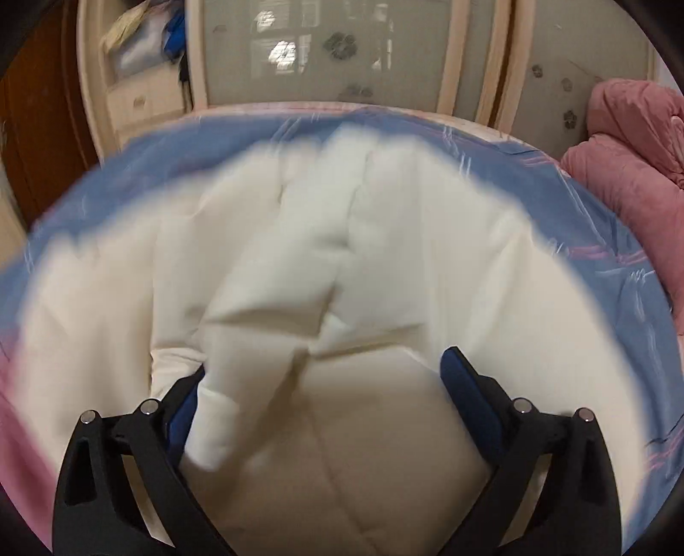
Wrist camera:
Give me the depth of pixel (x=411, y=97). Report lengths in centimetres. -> 62.9 cm
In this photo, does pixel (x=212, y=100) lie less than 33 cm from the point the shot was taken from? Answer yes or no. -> no
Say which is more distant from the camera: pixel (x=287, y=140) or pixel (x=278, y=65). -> pixel (x=278, y=65)
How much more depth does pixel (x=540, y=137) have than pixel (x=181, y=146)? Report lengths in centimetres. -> 25.3 cm
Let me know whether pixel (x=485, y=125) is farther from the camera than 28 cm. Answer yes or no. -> yes
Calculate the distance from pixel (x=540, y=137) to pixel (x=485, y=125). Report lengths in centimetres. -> 23.1 cm
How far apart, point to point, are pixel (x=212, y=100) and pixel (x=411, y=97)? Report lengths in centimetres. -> 63.2 cm
